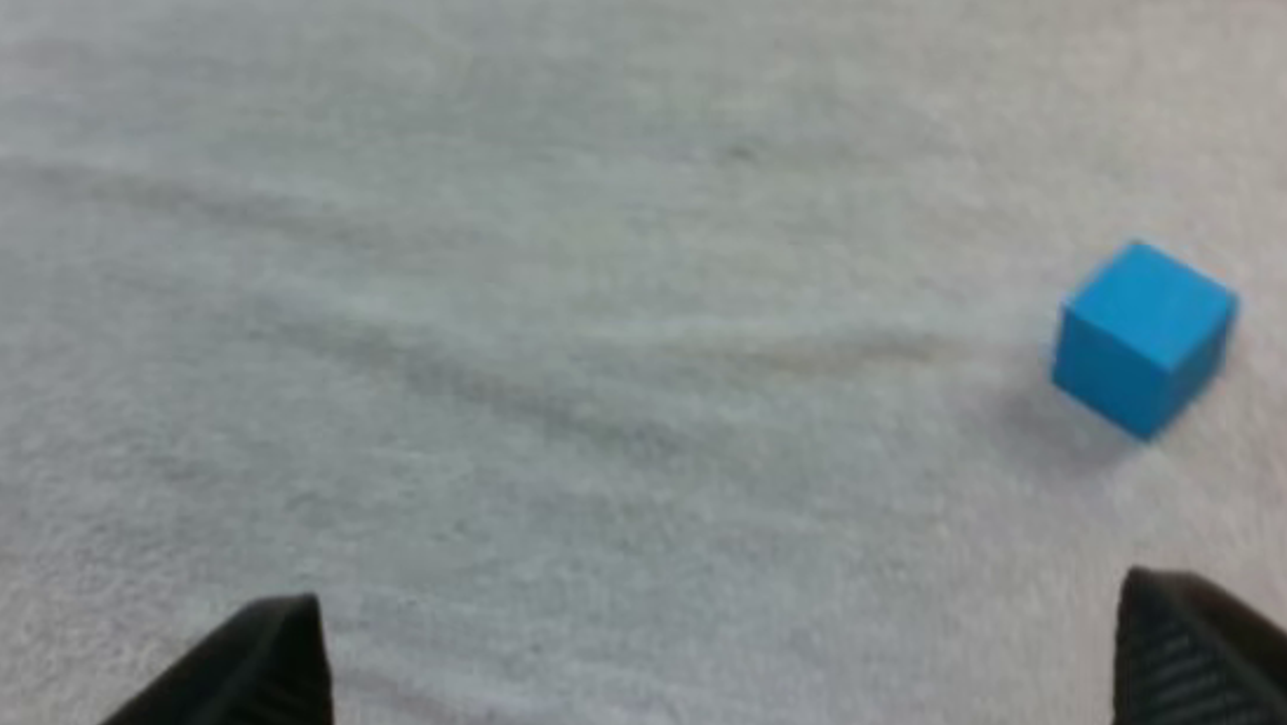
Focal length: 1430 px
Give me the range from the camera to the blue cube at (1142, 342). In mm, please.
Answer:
I'd say 441 millimeters.
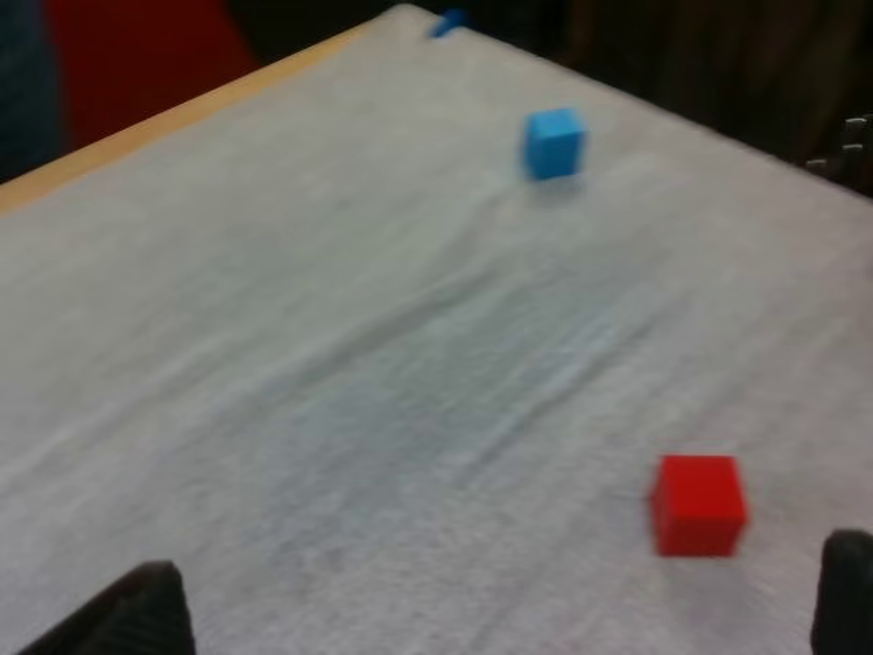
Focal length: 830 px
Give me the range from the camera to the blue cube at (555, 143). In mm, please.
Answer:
I'd say 648 millimeters.
